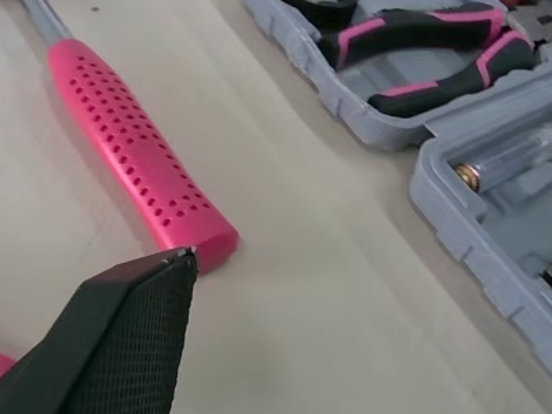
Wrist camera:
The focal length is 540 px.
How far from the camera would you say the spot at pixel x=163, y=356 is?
approximately 8.6 centimeters
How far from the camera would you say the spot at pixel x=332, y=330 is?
approximately 16.8 centimeters
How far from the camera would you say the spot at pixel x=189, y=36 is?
approximately 24.0 centimeters
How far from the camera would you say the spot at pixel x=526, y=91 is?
approximately 22.6 centimeters
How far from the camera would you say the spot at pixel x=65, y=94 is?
approximately 19.9 centimeters
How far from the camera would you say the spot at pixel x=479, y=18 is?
approximately 25.0 centimeters
